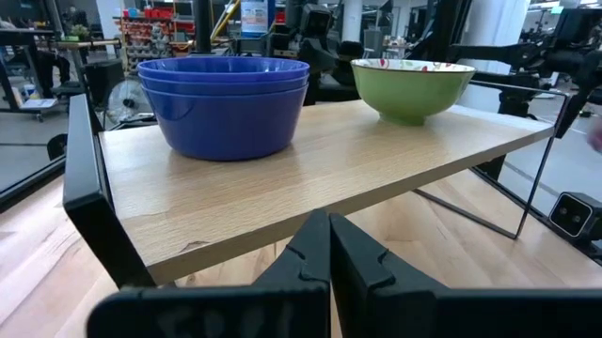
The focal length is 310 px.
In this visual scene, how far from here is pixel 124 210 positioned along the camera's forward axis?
0.462 ft

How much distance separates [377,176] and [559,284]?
26.4cm

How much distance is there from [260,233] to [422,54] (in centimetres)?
73.8

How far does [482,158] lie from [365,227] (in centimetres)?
17.3

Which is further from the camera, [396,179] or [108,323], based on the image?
[396,179]

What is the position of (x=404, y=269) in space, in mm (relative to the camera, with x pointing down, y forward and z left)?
(21, 66, -22)

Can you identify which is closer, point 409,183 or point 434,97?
point 409,183

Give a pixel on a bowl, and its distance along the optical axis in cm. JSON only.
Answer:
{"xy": [412, 86], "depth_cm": 26.4}

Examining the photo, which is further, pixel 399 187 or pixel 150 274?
pixel 399 187

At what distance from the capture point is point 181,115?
0.183 m

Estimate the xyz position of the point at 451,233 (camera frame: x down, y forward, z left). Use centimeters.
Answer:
(7.5, 37.1, -18.0)

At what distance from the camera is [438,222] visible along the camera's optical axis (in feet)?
1.291

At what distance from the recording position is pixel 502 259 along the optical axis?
1.089 ft

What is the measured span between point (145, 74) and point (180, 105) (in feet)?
0.095

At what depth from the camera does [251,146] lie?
20.1 cm

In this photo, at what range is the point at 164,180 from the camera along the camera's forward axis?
17.3 cm

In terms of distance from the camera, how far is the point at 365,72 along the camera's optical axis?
28.5cm

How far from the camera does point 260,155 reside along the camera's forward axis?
210 millimetres
